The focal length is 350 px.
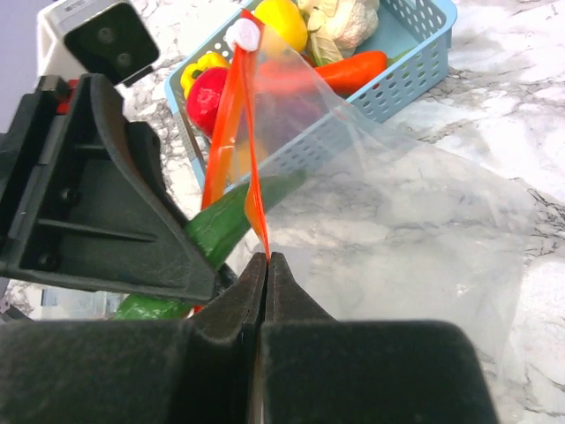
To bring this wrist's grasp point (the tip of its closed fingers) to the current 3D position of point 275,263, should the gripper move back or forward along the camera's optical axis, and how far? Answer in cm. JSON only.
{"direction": "back", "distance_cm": 2.5}

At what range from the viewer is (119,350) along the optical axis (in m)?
0.032

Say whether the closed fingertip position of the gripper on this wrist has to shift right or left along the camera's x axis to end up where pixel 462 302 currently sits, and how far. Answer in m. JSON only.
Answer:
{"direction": "right", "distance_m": 0.168}

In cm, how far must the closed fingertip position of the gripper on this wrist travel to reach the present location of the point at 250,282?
4.5

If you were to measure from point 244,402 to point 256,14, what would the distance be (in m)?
0.392

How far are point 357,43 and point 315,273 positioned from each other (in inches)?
10.09

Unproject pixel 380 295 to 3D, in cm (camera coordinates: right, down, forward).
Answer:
(9.7, 8.2, 34.9)

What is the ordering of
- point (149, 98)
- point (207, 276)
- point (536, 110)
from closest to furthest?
point (207, 276)
point (536, 110)
point (149, 98)

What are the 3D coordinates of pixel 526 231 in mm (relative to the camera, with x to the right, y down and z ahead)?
(215, 16, 304)

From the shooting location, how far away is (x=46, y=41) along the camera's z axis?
0.622 feet

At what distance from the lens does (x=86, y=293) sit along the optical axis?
0.535 meters

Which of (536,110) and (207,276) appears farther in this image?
(536,110)

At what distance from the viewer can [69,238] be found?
151 millimetres

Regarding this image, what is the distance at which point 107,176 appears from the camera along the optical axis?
0.159 metres

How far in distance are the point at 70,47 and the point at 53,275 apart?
0.125 meters

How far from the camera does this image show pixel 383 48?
0.406m

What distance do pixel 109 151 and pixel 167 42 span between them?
1.840ft

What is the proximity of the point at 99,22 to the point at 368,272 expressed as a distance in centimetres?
30.5

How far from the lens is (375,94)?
1.100 ft

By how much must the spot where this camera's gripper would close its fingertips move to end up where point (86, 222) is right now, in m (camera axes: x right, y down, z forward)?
(-0.083, -0.016, 0.005)

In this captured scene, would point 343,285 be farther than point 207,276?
Yes

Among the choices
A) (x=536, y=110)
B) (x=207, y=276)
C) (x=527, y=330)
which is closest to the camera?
(x=207, y=276)

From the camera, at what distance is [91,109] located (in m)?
0.164

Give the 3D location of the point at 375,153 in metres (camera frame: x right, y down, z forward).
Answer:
(0.101, -0.068, 0.387)

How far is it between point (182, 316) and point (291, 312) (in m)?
0.085

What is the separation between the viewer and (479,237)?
1.052ft

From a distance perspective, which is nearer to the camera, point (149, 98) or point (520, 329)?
point (520, 329)
